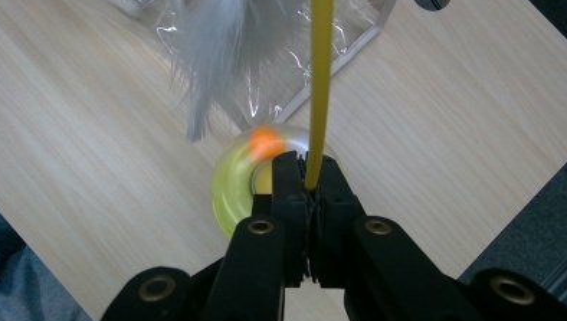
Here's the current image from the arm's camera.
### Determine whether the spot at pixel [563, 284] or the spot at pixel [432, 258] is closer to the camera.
spot at pixel [432, 258]

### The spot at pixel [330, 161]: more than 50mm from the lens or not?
yes

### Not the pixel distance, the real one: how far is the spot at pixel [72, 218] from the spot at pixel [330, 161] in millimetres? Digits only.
308

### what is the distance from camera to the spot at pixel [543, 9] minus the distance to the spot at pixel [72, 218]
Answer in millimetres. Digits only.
815

